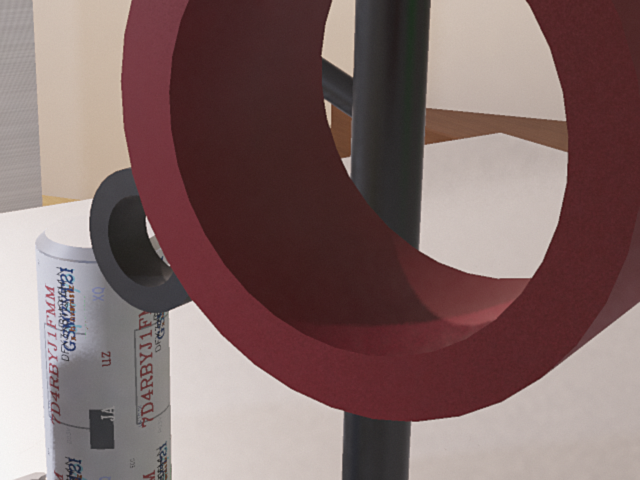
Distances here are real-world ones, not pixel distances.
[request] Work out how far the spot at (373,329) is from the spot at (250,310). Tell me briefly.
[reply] 2.2cm or so.
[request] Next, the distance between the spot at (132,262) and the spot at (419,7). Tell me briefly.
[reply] Looks like 15.4cm.
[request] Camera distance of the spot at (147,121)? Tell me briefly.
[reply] The depth is 23.4cm.
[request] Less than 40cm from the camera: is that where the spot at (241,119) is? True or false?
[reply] true
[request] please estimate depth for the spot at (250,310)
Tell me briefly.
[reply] Approximately 23.1cm.
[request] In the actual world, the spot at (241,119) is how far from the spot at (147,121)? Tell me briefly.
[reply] That's roughly 2.1cm.
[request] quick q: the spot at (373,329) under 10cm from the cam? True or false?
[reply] false
